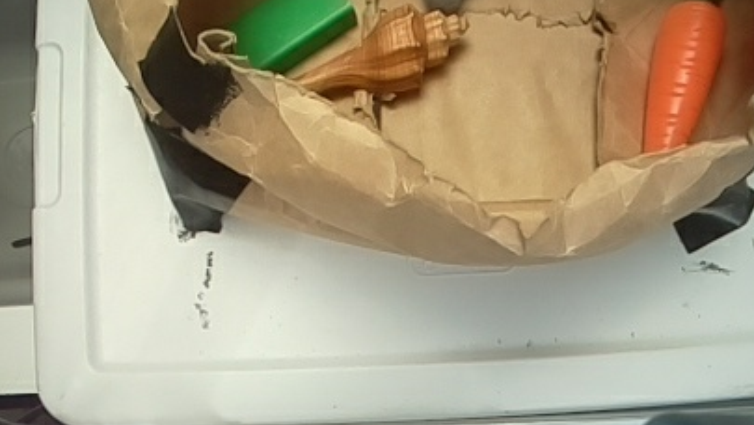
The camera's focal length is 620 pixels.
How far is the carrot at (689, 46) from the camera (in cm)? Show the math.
Real size: about 2.8 cm
Endpoints: (658, 38), (721, 56)
Size in pixels = sqrt((721 - 658)^2 + (56 - 38)^2) = 66 px
Distance from the camera = focal length * real size / size in pixels = 620 * 2.8 / 66 = 26.3 cm
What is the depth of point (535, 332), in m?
0.28
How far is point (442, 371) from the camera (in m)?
0.28
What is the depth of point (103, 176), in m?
0.29
